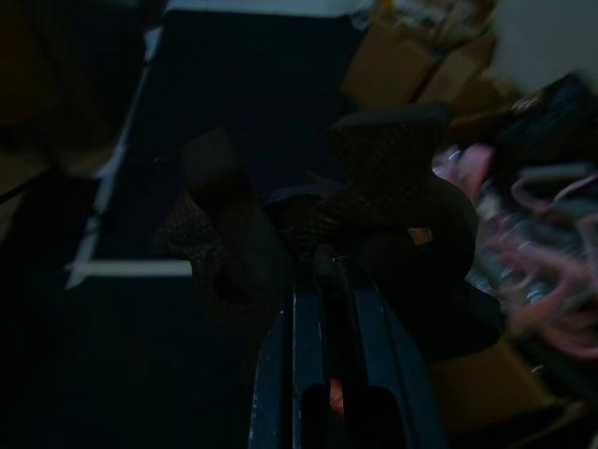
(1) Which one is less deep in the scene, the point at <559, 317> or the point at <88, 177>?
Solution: The point at <559, 317> is closer to the camera.
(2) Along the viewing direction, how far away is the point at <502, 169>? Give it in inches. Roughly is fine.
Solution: Roughly 27 inches from the viewpoint.
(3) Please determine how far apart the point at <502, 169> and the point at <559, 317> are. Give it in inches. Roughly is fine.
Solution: Close to 11 inches.
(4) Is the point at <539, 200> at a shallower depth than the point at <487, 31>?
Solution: yes
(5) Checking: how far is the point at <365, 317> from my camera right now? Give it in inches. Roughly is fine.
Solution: It's roughly 3 inches from the lens.
